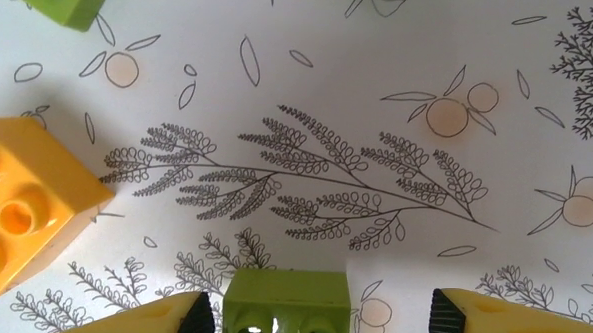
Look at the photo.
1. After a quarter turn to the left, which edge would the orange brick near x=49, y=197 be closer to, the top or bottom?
bottom
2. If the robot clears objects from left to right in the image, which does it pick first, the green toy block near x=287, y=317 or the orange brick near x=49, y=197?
the orange brick
